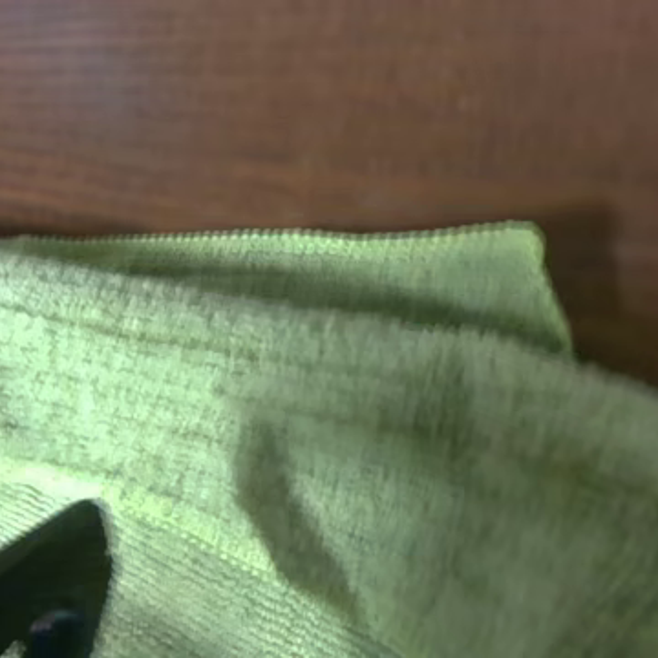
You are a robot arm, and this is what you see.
How much lateral travel brings the tool tip in line with the cloth at pixel <393, 487>?
The side offset from the fingertips to the cloth at pixel <393, 487> works out to 0.009 meters right.

Gripper-frame vertical error to the cloth at pixel <393, 487>?
Relative to where the jaws point in the wrist view, the cloth at pixel <393, 487> is 0.005 meters up.

What's the distance from my viewpoint to the cloth at pixel <393, 487>?
In camera coordinates, the cloth at pixel <393, 487> has a depth of 0.099 meters.

